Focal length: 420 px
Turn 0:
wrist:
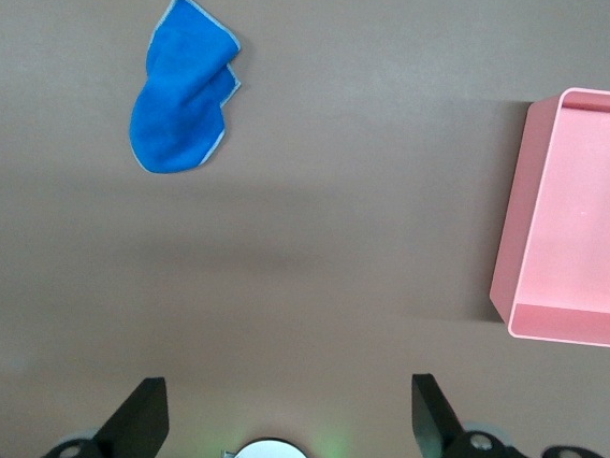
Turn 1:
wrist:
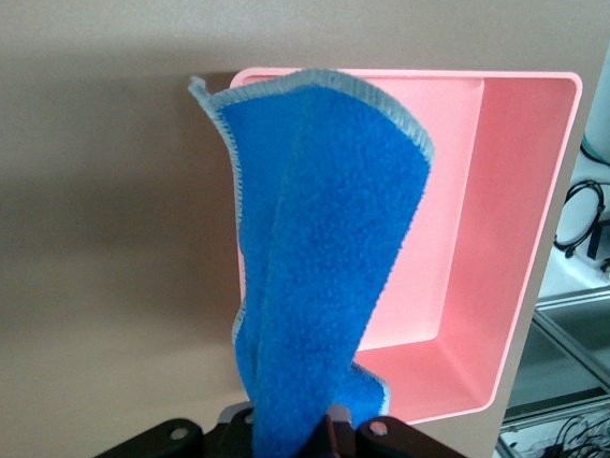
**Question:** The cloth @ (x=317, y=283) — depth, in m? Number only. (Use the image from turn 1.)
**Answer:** 0.10

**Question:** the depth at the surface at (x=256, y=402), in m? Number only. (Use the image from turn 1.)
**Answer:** 0.11

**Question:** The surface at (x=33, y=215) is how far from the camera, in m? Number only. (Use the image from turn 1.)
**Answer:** 0.34

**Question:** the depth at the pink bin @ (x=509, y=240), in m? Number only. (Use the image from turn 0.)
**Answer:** 0.58

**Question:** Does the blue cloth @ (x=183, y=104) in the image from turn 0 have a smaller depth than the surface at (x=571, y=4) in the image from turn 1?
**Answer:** no

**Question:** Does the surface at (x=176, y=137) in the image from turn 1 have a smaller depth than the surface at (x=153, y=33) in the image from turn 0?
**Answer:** yes

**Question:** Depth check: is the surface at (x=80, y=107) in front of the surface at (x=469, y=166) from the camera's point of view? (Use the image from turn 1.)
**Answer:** yes

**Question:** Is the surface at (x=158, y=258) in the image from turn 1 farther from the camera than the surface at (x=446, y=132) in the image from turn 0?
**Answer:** no

